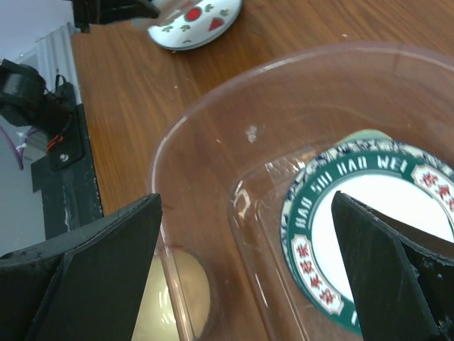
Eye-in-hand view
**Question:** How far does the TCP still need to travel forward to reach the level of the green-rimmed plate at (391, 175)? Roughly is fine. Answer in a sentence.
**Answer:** Projected onto the approach axis, the distance from the fingertips to the green-rimmed plate at (391, 175) comes to 5 in.

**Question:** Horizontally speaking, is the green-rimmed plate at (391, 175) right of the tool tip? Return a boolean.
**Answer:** true

